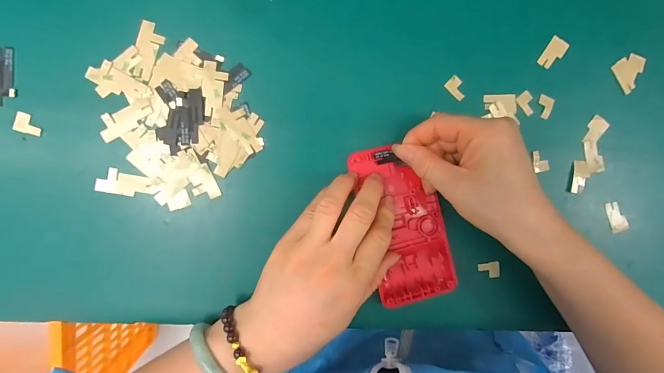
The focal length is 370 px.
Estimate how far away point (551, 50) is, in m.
0.30
